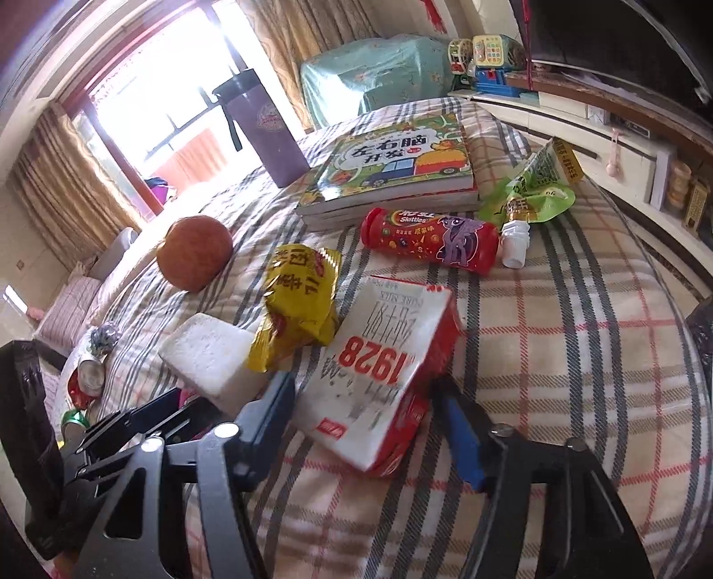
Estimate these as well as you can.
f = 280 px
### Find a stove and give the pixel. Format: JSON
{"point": null}

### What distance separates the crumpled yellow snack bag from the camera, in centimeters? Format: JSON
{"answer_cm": 12}

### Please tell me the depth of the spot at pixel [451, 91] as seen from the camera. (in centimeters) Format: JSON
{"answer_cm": 116}

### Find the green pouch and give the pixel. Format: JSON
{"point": [534, 196]}

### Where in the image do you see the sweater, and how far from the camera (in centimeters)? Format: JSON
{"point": null, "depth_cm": null}

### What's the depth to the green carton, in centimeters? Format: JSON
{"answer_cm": null}

